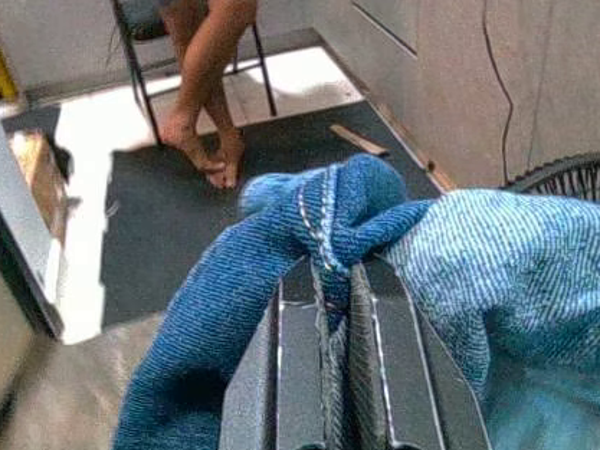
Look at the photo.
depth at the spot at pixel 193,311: 11 centimetres
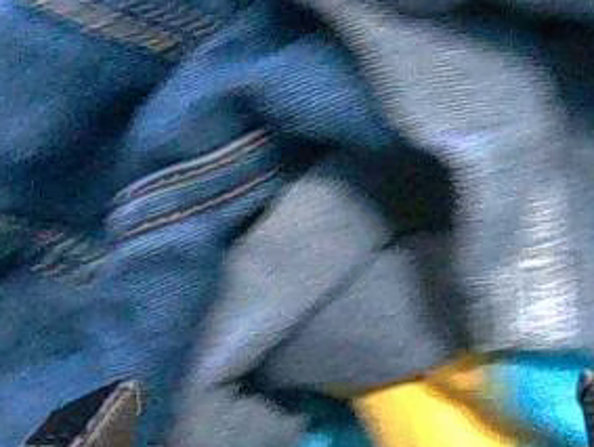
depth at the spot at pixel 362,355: 17 centimetres
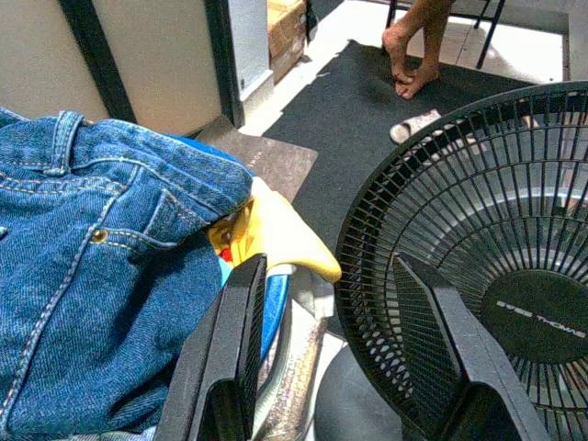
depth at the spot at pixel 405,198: 30 centimetres
